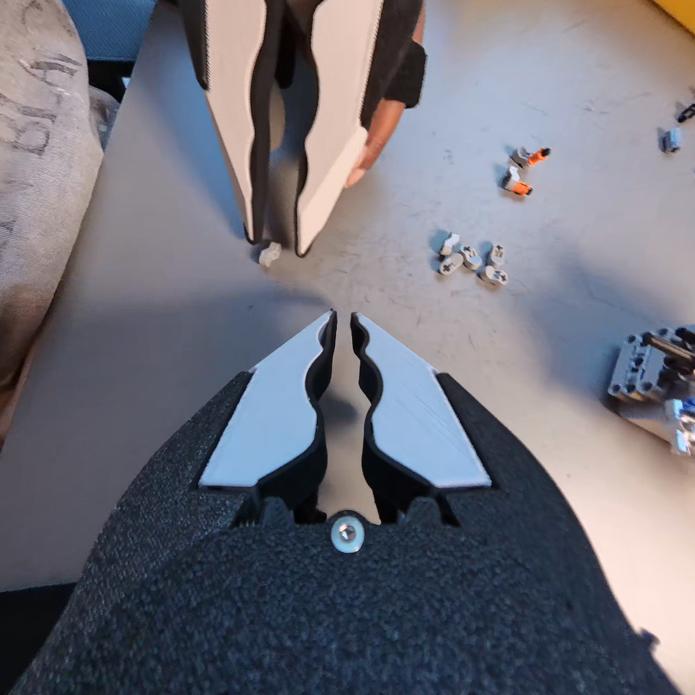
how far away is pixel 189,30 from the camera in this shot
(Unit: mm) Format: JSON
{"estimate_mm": 116}

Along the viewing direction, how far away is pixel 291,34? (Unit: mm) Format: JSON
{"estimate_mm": 141}

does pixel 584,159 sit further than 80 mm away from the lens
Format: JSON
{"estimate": true}

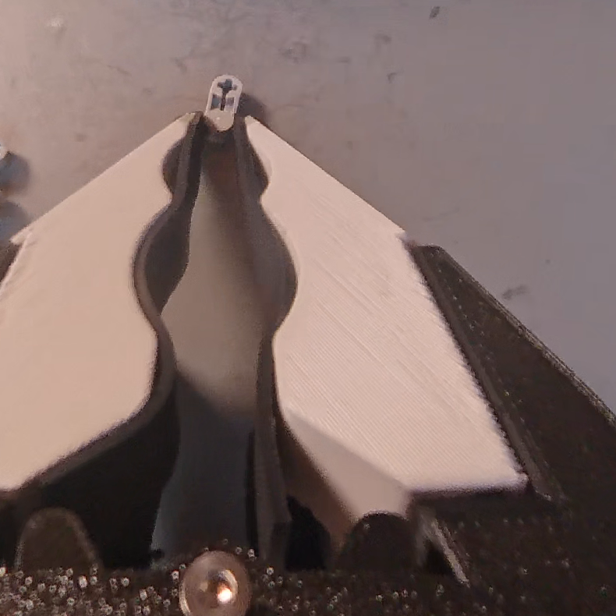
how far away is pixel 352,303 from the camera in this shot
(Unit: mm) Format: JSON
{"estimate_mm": 89}

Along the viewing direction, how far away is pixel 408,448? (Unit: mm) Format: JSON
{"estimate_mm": 74}

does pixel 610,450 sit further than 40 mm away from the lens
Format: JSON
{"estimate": true}

